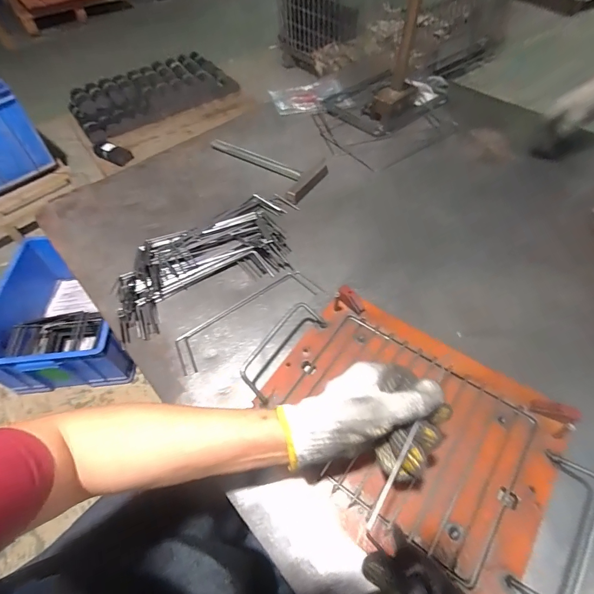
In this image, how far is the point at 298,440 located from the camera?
11.53 inches

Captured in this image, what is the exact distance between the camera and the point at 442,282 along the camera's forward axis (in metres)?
0.53

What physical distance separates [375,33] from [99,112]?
5.659 feet

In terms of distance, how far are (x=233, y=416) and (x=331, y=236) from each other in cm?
36.7

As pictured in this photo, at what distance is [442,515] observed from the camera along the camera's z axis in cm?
35.3

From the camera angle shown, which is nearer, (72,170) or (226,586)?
(226,586)

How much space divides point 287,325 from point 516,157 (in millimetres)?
569

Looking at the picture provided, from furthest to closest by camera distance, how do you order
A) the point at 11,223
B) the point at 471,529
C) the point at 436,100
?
the point at 11,223, the point at 436,100, the point at 471,529

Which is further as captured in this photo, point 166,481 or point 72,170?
point 72,170

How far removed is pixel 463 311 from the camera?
0.49 m

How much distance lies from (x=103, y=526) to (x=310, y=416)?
1.132 feet

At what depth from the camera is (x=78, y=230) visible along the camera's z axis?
0.64 m

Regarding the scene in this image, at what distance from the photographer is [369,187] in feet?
2.15

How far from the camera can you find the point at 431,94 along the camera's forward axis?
0.83 meters

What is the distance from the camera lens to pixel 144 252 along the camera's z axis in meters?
0.57

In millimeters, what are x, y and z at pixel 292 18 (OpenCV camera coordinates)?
(-29, -1779, 2297)

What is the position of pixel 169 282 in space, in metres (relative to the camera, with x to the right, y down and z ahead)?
(-0.195, -0.022, 0.552)

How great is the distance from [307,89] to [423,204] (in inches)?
19.87

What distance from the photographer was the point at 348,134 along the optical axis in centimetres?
77.0

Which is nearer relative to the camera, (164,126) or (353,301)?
(353,301)

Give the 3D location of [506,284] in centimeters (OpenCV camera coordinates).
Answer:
(29.8, -1.8, 51.3)

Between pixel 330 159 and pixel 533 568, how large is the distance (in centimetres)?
66.5

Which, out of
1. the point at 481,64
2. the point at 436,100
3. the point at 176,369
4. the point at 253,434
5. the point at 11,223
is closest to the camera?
the point at 253,434
